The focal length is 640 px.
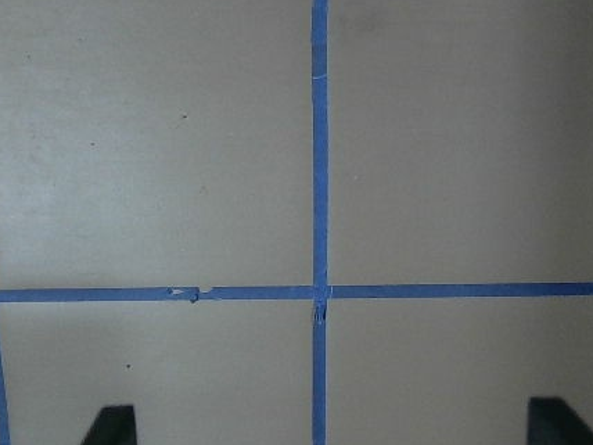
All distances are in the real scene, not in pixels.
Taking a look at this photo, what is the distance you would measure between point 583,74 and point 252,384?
0.32 metres

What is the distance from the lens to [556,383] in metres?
0.50

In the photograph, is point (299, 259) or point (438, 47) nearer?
point (438, 47)

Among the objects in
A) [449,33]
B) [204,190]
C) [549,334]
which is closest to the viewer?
[449,33]

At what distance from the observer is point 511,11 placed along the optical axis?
1.382ft

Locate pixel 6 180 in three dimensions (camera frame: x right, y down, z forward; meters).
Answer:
(-0.206, -0.030, 0.452)

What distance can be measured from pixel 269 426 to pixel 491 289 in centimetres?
19.8

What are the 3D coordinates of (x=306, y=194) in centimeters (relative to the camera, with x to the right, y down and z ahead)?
(0.7, -2.0, 45.6)

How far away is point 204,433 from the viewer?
509mm

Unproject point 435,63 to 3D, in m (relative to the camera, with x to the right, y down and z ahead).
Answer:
(0.094, -0.107, 0.431)

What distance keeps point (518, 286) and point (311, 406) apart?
180mm

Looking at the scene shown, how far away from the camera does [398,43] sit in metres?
0.43

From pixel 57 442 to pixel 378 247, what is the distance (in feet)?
0.97

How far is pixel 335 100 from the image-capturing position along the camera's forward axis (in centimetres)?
43.8

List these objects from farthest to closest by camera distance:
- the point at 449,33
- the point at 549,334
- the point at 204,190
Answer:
the point at 549,334 → the point at 204,190 → the point at 449,33

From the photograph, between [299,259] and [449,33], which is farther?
[299,259]

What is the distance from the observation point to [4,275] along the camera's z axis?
1.550 feet

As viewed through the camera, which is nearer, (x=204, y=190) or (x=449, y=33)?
(x=449, y=33)

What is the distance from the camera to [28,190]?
1.491 feet

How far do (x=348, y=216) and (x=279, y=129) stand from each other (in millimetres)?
80

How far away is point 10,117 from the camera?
0.44 metres

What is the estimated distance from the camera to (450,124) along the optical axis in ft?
1.45

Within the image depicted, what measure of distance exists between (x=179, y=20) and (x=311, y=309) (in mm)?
226
